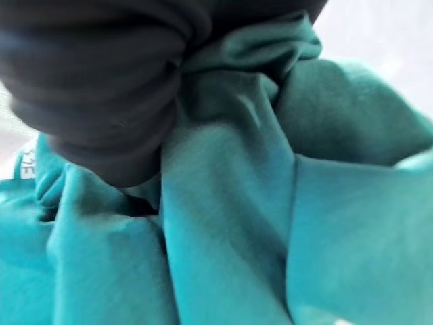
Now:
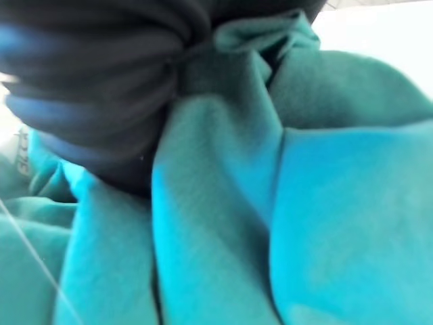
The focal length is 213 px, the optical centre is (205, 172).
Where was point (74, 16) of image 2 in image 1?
on the gripper
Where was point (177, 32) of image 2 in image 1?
on the gripper
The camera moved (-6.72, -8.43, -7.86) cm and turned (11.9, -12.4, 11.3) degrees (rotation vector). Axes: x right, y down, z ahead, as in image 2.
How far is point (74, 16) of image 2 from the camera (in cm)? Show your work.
In image 1: it moves with the camera, so can't triangulate
Estimated depth ≈ 4.3 cm
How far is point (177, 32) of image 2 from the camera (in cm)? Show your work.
In image 1: it moves with the camera, so can't triangulate
Estimated depth ≈ 5.8 cm
